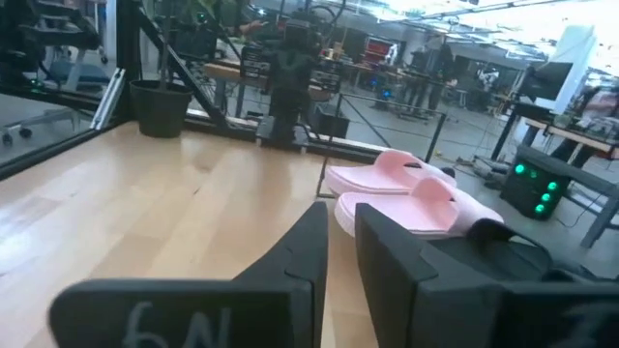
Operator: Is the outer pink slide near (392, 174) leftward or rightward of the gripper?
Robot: right
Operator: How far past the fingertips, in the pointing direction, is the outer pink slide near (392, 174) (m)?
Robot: 0.396
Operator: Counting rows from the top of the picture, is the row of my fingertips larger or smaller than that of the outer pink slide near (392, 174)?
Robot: larger
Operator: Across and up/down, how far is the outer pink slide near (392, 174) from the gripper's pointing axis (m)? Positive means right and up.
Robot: 0.128, -0.132
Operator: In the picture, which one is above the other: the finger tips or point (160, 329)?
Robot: the finger tips
